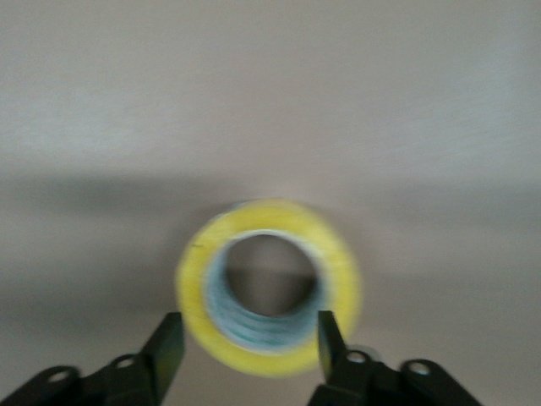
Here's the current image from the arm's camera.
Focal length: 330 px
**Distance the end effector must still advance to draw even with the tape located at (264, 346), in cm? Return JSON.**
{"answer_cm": 4.0}

